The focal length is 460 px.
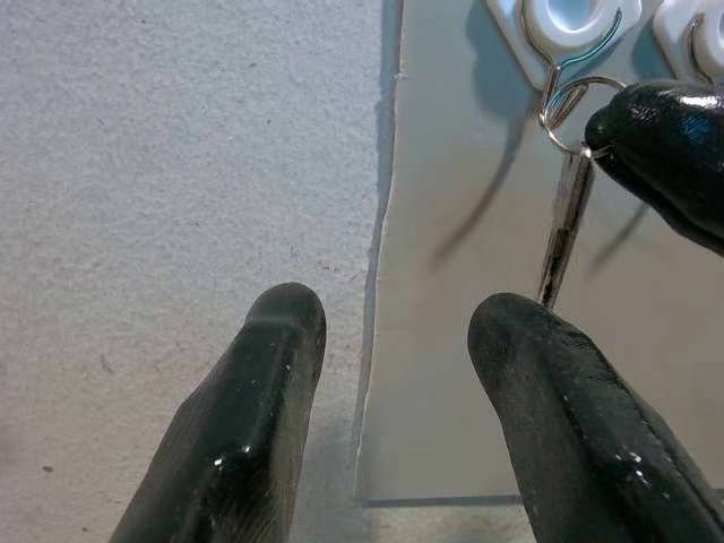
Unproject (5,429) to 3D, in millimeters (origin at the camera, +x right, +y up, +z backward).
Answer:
(-133, -58, -168)

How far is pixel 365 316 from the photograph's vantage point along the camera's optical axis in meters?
0.17

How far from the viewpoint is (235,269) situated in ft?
0.53

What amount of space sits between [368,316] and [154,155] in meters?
0.09

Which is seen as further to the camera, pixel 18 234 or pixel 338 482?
pixel 338 482

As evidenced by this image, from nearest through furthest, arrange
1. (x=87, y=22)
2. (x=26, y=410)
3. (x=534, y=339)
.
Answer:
1. (x=534, y=339)
2. (x=87, y=22)
3. (x=26, y=410)

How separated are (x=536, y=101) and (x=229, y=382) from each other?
13.6 cm

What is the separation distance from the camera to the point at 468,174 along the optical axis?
157 mm

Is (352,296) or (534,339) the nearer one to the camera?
(534,339)

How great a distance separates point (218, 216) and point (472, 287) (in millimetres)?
93

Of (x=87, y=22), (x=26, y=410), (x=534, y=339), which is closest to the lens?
(x=534, y=339)

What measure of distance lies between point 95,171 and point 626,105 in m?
0.15

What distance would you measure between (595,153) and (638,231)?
0.267ft

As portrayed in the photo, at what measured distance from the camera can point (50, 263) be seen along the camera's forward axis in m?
0.15

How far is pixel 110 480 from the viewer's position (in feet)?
0.59

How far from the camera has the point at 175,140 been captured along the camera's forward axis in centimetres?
14.6

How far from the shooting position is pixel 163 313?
0.16m

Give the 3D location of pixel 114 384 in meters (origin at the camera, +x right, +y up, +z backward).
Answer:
(-0.093, -0.041, -0.168)

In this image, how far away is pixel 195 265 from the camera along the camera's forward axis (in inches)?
6.23

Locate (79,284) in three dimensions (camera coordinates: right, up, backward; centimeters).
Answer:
(-9.8, -0.4, -15.5)

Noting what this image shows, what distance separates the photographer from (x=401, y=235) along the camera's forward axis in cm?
16.1

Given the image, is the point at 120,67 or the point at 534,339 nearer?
the point at 534,339

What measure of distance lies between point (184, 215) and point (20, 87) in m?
0.06
